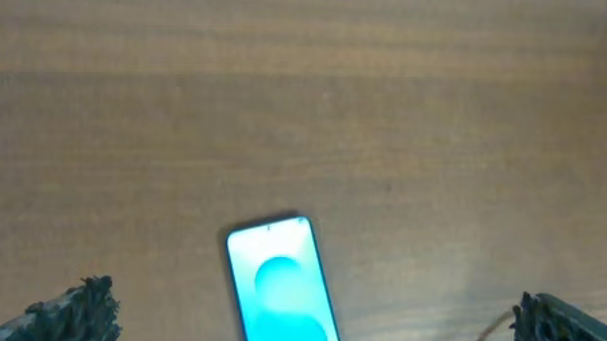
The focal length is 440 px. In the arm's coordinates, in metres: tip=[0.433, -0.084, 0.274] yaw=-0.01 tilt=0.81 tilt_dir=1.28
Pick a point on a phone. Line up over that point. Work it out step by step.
Phone: at (283, 297)
Going straight down, the gripper lands at: (223, 301)
Error right in the picture ≈ 0.048 m
Error up in the picture ≈ 0.004 m
Picture right, in the arm's axes = (cos(yaw), sin(yaw)) = (cos(-0.01), sin(-0.01)) = (1.000, -0.010)
Picture up, in the arm's axes = (-sin(yaw), cos(yaw)) = (0.010, 1.000)
Move = error right · picture right + error up · picture up = 0.048 · (1.000, -0.010) + 0.004 · (0.010, 1.000) = (0.048, 0.004) m
New position = tip + move = (0.433, -0.084) + (0.048, 0.004) = (0.481, -0.080) m
Distance to move = √(0.048² + 0.004²) = 0.048 m
Already lined up (within 0.02 m)? 0.048 ≥ 0.02, so no
